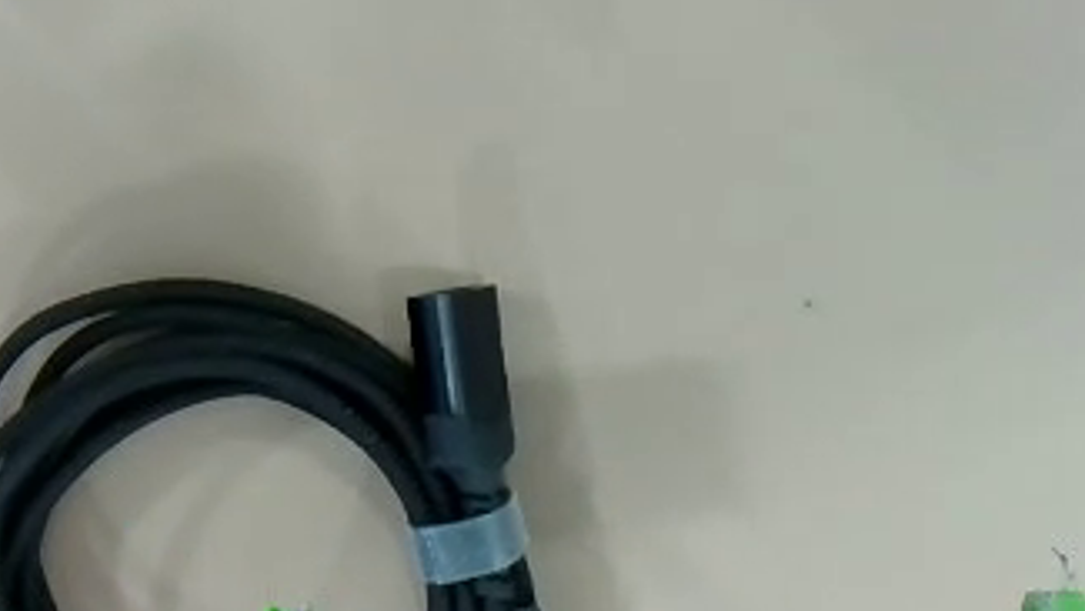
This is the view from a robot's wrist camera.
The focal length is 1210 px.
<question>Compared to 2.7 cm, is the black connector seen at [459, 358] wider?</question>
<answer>No.</answer>
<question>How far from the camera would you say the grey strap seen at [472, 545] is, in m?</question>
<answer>About 0.206 m.</answer>
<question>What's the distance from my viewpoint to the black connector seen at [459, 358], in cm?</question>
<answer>About 20.3 cm.</answer>
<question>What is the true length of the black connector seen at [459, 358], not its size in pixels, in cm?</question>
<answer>About 3.9 cm.</answer>
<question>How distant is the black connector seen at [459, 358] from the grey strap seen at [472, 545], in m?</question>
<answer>About 0.033 m.</answer>
